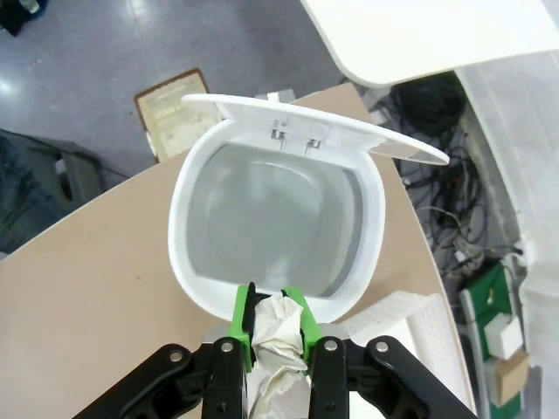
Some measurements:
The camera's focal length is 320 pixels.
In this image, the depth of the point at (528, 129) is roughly 39.2 inches.
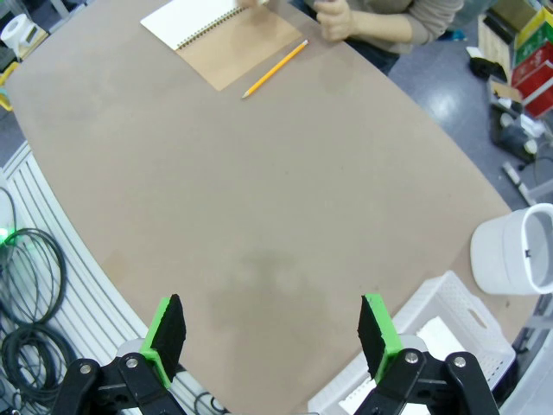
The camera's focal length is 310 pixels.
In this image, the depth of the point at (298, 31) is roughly 21.3 inches.
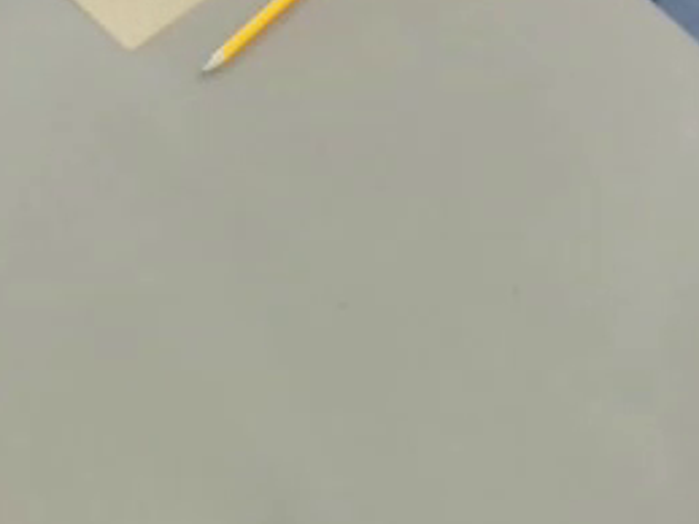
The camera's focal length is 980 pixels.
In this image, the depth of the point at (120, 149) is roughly 20.1 inches.
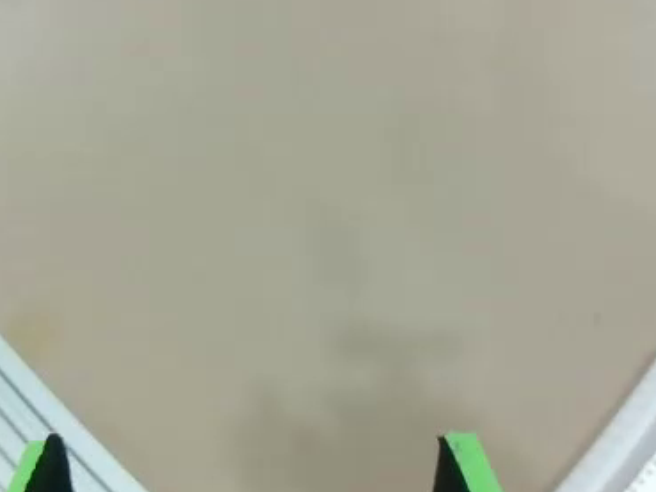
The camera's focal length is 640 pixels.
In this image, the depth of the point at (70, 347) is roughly 17.3 inches.
